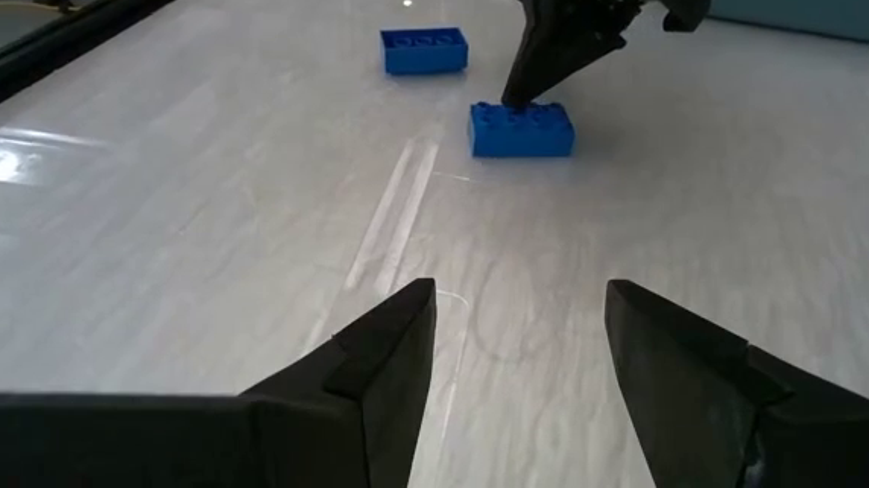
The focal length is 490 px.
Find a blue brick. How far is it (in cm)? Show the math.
Pixel: (526, 133)
Edges: (468, 129), (573, 129)
Apparent size = 573 - 468 = 105 px
Physical size ≈ 6.7 cm
Distance = focal length · physical size / apparent size = 490 · 6.7 / 105 = 31.3 cm
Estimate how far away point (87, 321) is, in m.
0.218
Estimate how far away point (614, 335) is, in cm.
9.9
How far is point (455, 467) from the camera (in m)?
0.186
